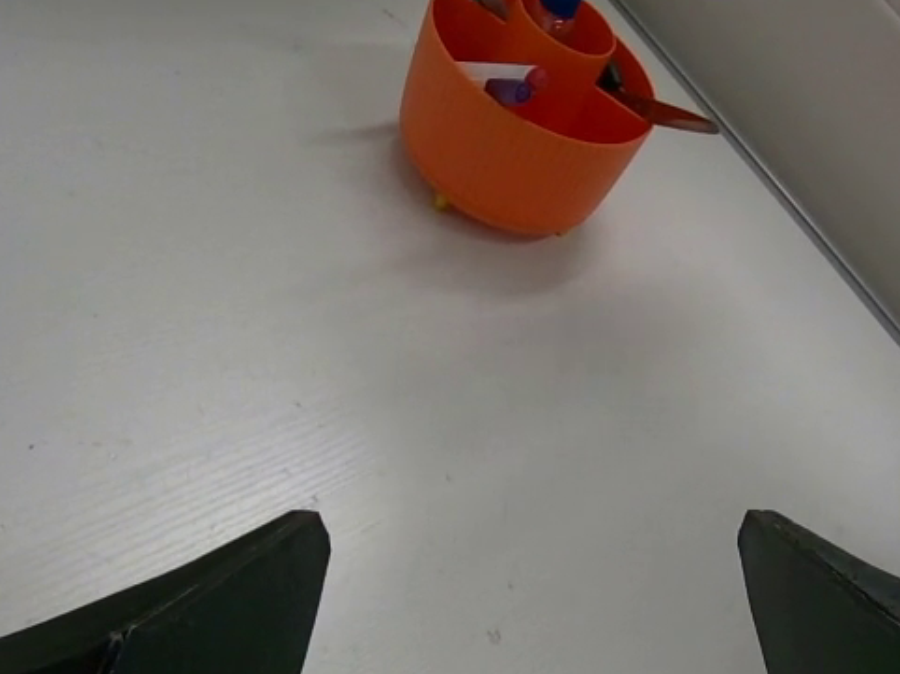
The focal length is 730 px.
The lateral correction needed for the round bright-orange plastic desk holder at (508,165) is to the left.
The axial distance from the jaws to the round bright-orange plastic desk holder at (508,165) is 30.1 cm.
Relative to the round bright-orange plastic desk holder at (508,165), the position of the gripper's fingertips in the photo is lower.
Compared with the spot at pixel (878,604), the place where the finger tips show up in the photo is higher.
